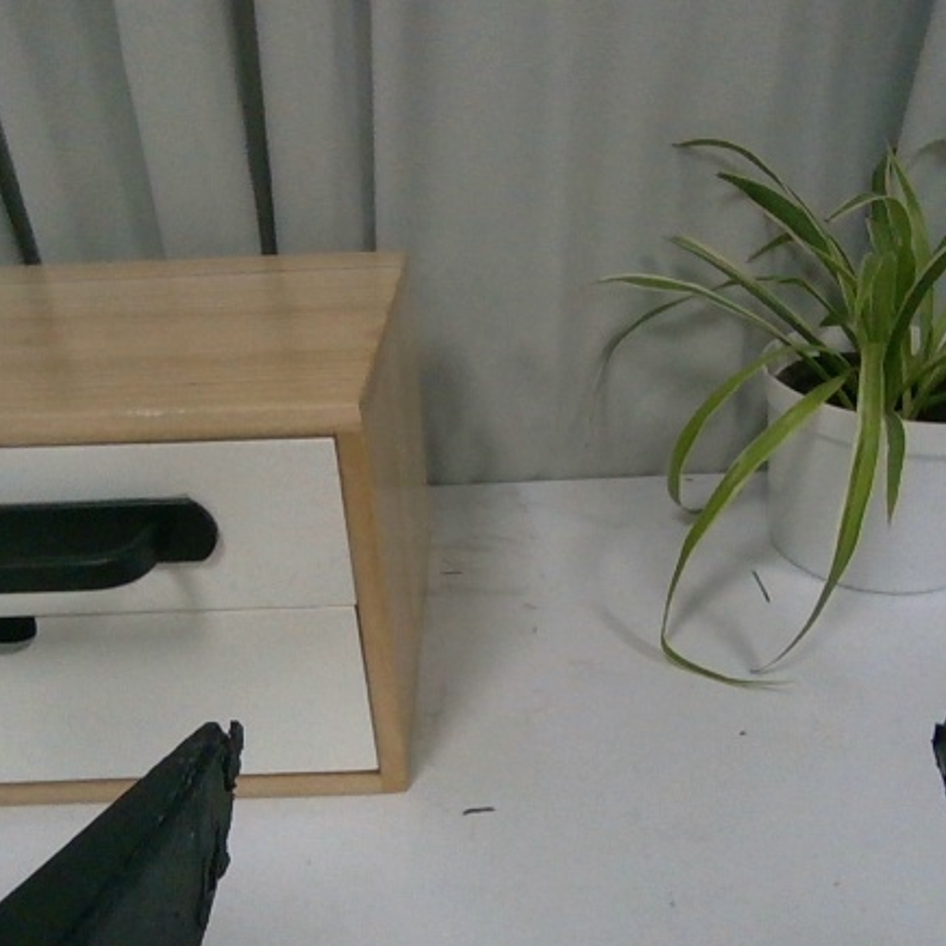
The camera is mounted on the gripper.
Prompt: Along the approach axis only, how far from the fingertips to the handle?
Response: Approximately 203 millimetres.

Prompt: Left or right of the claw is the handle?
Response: Left.

